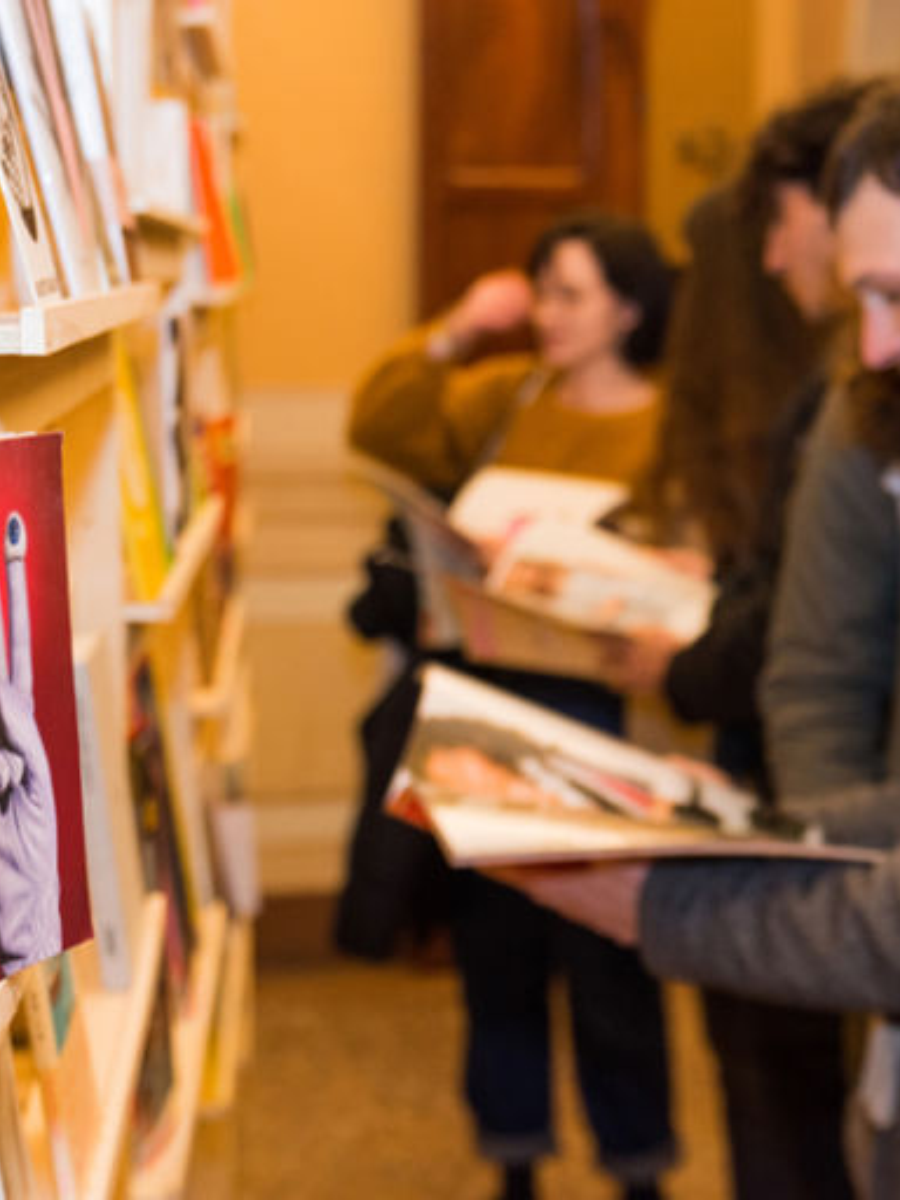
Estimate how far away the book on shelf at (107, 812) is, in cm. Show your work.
Endpoints: (91, 632), (125, 990)
Real span ≈ 30.4 cm
Span in pixels = √((125 - 91)² + (990 - 632)²) = 360 px
Focal length ≈ 1770 px
Depth = focal length · real span / span in pixels = 1770 · 30.4 / 360 = 149.5 cm
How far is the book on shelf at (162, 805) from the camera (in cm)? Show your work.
Endpoints: (131, 663), (188, 975)
Real span ≈ 33.1 cm
Span in pixels = √((188 - 131)² + (975 - 663)²) = 317 px
Depth = focal length · real span / span in pixels = 1770 · 33.1 / 317 = 184.8 cm
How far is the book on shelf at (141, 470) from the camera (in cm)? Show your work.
Endpoints: (126, 340), (141, 603)
Real span ≈ 25.9 cm
Span in pixels = √((141 - 126)² + (603 - 340)²) = 263 px
Depth = focal length · real span / span in pixels = 1770 · 25.9 / 263 = 174.3 cm
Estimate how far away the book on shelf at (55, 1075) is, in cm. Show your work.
Endpoints: (35, 965), (81, 1199)
Real span ≈ 16.1 cm
Span in pixels = √((81 - 35)² + (1199 - 965)²) = 238 px
Depth = focal length · real span / span in pixels = 1770 · 16.1 / 238 = 119.7 cm
